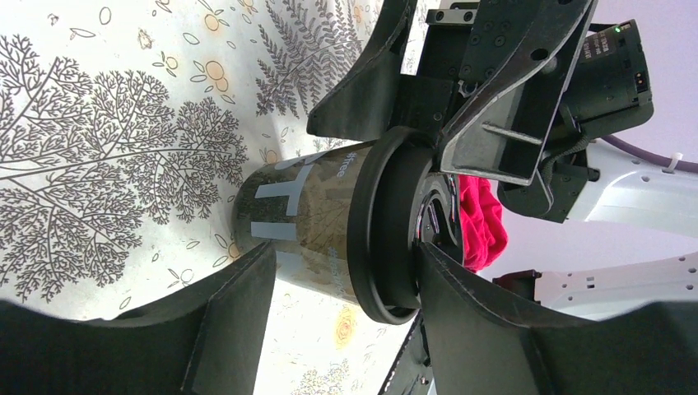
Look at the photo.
How much more distant from the viewpoint is the spot at <651, 191> than the spot at <396, 202>? Reply in plain English.
Just about 15.1 centimetres.

Could you tell me how far apart the spot at <396, 202> and the spot at <615, 152> really are? Reply in plain English.
I'd say 27.2 centimetres.

Is the spot at <379, 114> at less than 11 centimetres from the camera?
no

